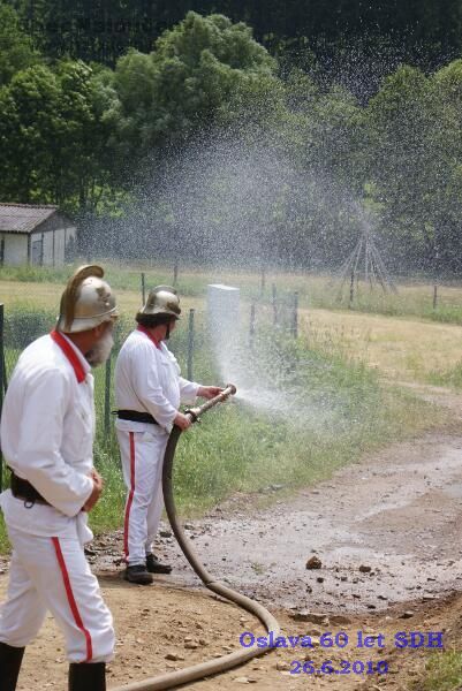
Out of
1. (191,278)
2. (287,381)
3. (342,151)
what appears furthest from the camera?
(342,151)

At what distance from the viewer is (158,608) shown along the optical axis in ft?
24.0

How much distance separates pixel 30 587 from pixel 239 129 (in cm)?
4363

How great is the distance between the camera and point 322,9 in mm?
67438

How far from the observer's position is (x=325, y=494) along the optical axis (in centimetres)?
1120

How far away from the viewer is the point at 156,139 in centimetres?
5047

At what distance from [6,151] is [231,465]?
42468 millimetres

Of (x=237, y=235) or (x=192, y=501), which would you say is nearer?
(x=192, y=501)

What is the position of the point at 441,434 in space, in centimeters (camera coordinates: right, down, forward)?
(236, 100, 1446)

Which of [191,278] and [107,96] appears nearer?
[191,278]

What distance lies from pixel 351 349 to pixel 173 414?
15.3 meters

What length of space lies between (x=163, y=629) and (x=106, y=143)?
45749mm

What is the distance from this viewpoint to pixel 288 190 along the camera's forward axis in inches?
1813

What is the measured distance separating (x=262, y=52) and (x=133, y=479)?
5035 cm

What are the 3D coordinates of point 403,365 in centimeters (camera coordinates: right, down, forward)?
(289, 34, 2162)

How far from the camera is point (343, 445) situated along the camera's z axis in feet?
43.1

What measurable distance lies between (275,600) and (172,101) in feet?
148

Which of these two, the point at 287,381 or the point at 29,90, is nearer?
the point at 287,381

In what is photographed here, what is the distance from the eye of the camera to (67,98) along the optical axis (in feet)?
172

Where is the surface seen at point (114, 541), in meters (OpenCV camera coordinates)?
(-0.82, 1.38, 9.08)

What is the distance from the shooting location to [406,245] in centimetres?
4769

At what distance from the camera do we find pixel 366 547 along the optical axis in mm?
9461

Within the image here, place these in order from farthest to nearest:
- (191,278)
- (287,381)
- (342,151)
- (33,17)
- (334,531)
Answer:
(33,17) > (342,151) > (191,278) > (287,381) > (334,531)
